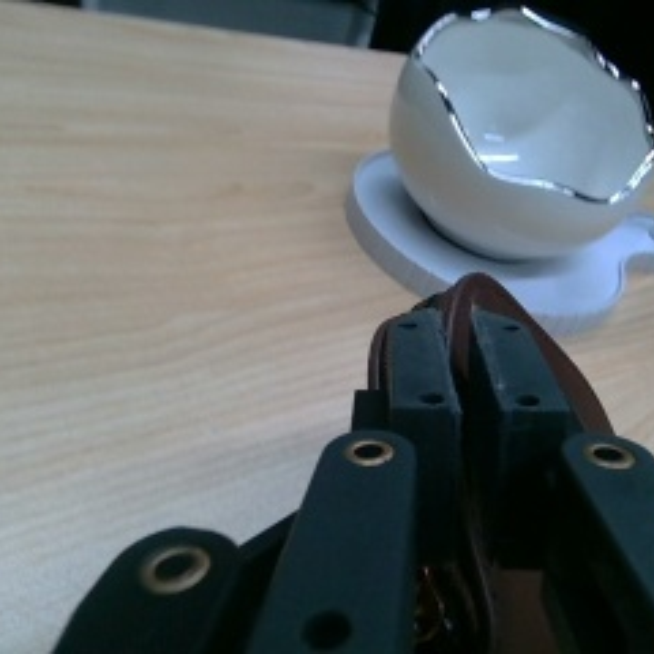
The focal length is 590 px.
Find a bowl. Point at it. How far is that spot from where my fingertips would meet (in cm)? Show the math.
Where the fingertips would meet: pixel (445, 366), depth: about 11.4 cm
Bowl: pixel (524, 148), depth: about 35.5 cm
Ahead = object depth - fingertip depth = 35.5 - 11.4 = 24.1 cm
Right of the fingertips: about 6.8 cm
Down from the fingertips: about -11.5 cm
Distance = sqrt(ahead^2 + right^2 + down^2) = sqrt(24.1^2 + 6.8^2 + (-11.5)^2) = 27.6 cm
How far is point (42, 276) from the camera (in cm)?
22.6
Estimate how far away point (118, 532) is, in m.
0.166
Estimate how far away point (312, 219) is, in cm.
31.6
